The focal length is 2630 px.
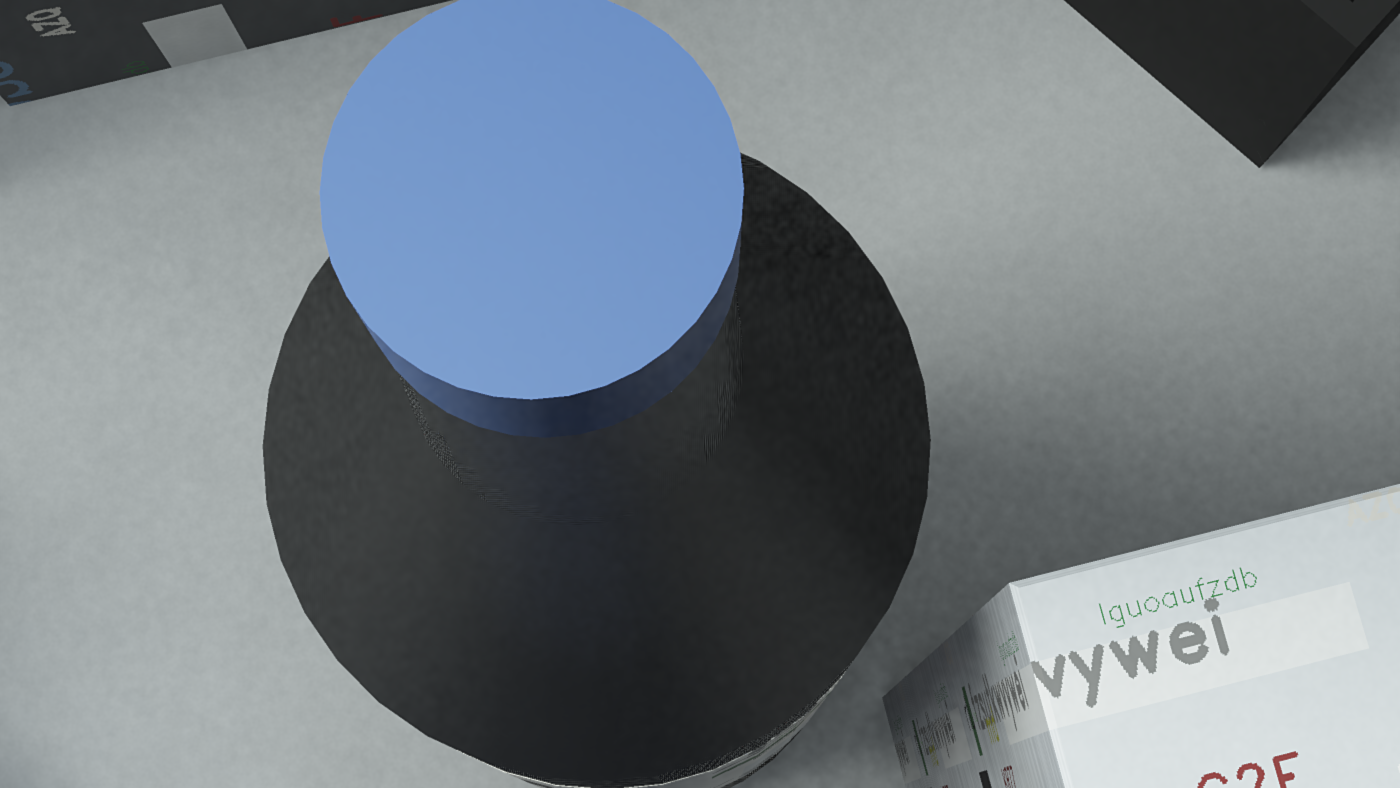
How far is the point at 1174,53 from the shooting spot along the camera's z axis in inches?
18.99

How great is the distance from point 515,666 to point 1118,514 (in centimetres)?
23.4

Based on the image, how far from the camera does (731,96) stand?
49.9 centimetres

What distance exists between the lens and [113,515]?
48.6cm

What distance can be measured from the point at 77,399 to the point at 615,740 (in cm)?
23.3

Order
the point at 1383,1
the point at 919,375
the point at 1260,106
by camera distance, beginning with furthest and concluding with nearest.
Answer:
1. the point at 1260,106
2. the point at 1383,1
3. the point at 919,375

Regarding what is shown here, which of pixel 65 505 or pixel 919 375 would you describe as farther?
pixel 65 505

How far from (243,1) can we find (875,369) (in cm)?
22.6

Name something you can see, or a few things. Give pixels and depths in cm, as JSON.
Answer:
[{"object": "bottle", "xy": [586, 410], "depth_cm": 19.1}]

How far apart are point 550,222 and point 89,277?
325mm

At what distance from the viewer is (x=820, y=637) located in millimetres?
286

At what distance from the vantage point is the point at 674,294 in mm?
185

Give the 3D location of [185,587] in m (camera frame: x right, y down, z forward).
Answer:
(-0.094, 0.036, 0.483)

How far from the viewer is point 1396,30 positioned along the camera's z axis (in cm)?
50.1

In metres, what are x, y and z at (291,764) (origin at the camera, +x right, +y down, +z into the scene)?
(-0.074, 0.067, 0.478)

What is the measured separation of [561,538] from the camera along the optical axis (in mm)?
248

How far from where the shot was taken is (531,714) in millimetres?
280

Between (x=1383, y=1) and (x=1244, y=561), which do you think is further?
(x=1383, y=1)
